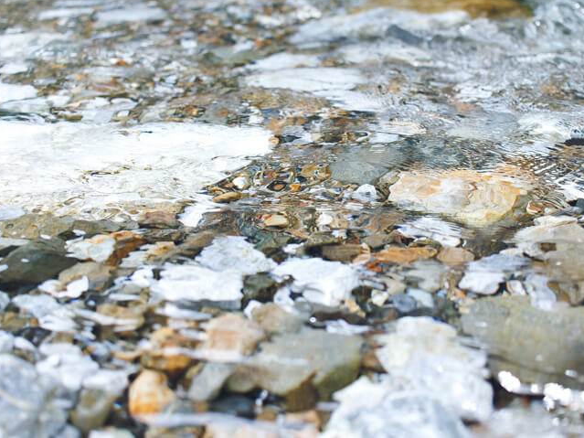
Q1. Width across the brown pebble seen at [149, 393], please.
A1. Roughly 0.038 metres.

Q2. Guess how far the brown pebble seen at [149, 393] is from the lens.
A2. Roughly 0.597 metres.

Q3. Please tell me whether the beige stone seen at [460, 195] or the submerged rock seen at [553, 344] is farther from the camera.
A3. The beige stone.

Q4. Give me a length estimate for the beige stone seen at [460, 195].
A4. Roughly 0.138 metres.

